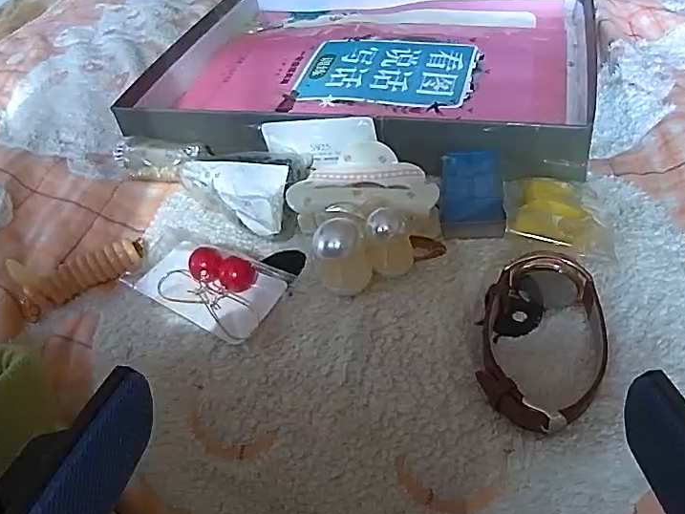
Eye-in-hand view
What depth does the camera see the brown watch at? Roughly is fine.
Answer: The brown watch sits about 234mm away.
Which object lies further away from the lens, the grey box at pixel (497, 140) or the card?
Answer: The grey box is more distant.
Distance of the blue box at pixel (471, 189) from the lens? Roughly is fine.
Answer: Somewhere near 280mm.
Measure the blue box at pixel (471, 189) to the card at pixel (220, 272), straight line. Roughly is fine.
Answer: approx 124mm
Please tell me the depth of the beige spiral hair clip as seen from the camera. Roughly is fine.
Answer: Close to 281mm.
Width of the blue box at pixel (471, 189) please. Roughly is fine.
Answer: About 29mm.
